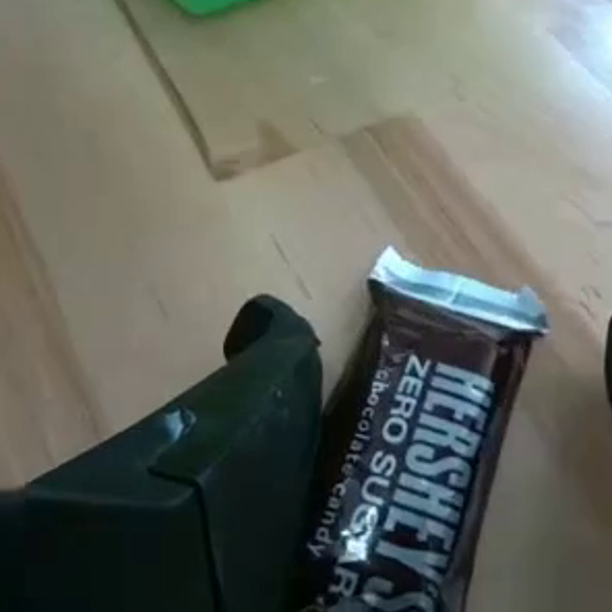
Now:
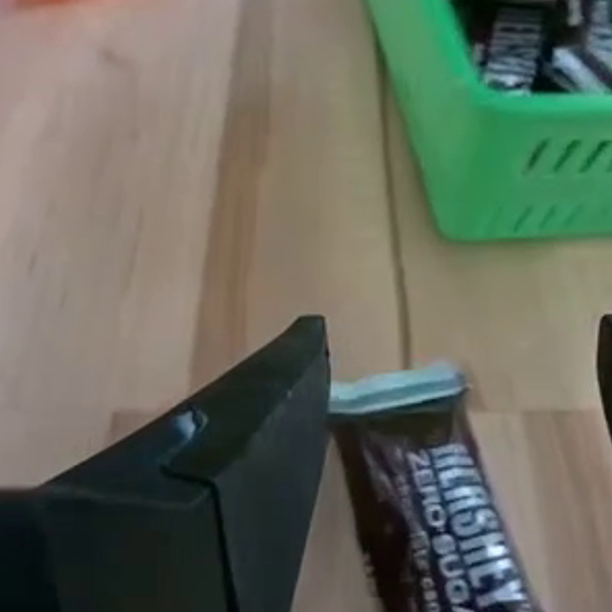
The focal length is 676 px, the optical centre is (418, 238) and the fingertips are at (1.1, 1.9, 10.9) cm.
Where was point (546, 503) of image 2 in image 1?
[393, 210]
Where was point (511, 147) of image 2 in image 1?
out of view
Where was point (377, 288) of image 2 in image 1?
[145, 99]
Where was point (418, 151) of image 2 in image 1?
out of view
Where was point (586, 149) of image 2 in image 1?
out of view
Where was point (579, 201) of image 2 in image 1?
out of view
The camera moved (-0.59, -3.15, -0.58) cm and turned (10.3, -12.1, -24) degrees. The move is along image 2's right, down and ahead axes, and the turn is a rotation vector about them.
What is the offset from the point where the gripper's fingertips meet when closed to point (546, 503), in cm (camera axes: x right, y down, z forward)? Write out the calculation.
In image 1: (393, 210)
Lens distortion: small
Corrected for the turn = (393, 210) rotated by (-10.3, 12.1, 24) degrees = (522, 352)
Disparity in y = 352 - 503 = -151 px
Pixels from centre = 352 - 238 = 114 px
Depth = (focal length * move down - pixels from centre * move ahead) / disparity = (676 * (-3.15) - 114 * (-0.58)) / (-151) = (-2129.4 - (-66.12)) / (-151) = -2063.28 / (-151) = 13.7 cm
Right of the camera = (x - centre x) * depth / focal length = (546 - 418) * 13.7 / 676 = 2.6 cm
Down from the camera = (y - centre y) * depth / focal length = (503 - 238) * 13.7 / 676 = 5.4 cm
From the fingertips = (right, down, depth) - fingertips = (2.6, 5.4, 13.7) - (1.1, 1.9, 10.9) = (1.5, 3.5, 2.8) cm
Would closing now pinch that exact spot? no
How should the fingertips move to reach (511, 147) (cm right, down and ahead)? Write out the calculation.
In image 1: out of view, so can't triangulate
Estimated depth ~ 13.1 cm
Right of the camera = (x - centre x) * depth / focal length = (511 - 418) * 13.1 / 676 = 1.8 cm
Down from the camera = (y - centre y) * depth / focal length = (147 - 238) * 13.1 / 676 = -1.8 cm
From the fingertips = (right, down, depth) - fingertips = (1.8, -1.8, 13.1) - (1.1, 1.9, 10.9) = (0.7, -3.7, 2.2) cm
Would closing now pinch that exact spot? no
